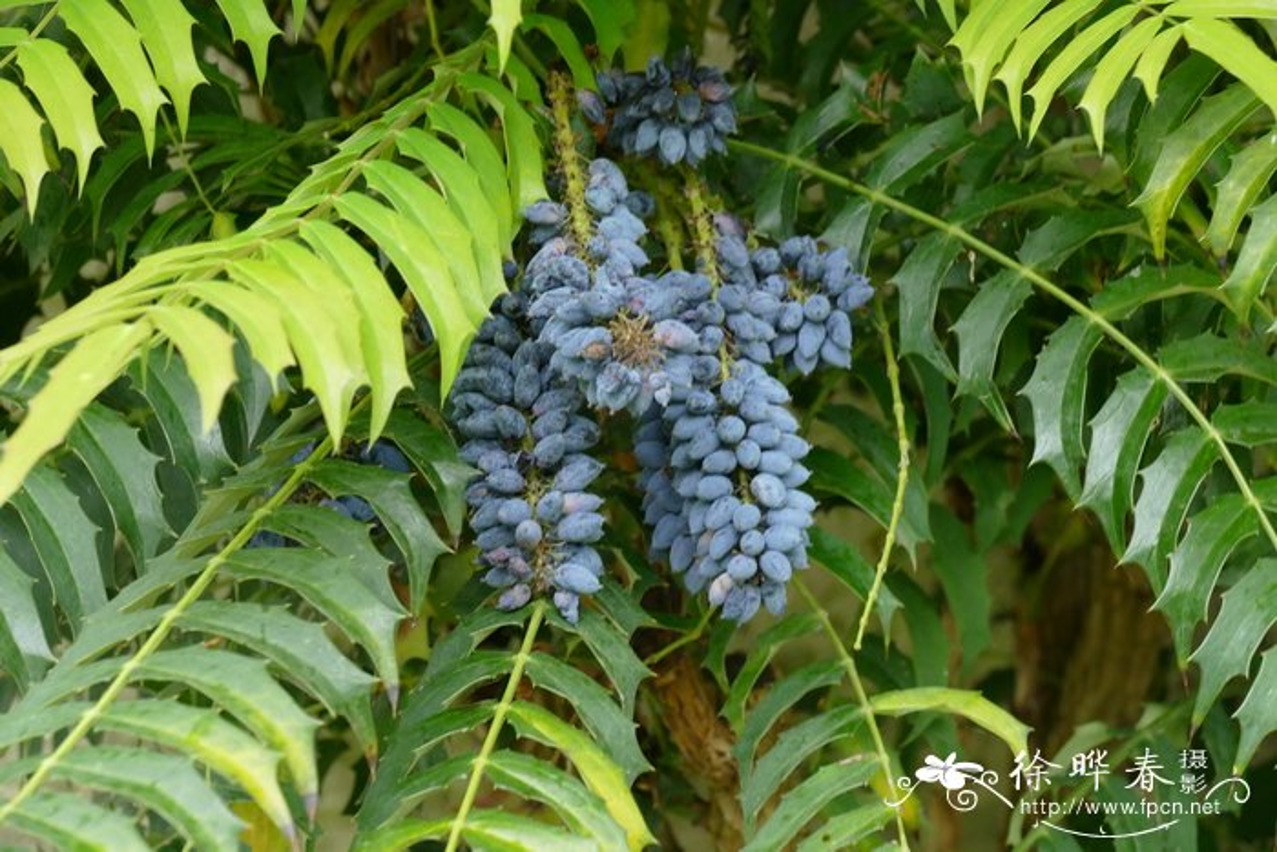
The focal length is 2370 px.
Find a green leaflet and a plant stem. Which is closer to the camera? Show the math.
Green leaflet: pixel (369, 314), depth ≈ 78.8 cm
Plant stem: pixel (900, 471), depth ≈ 96.1 cm
Comparison: 78.8 < 96.1
Closer to the camera: green leaflet
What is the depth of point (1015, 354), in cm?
104.3
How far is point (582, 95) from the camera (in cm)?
92.6
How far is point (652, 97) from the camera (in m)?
0.935
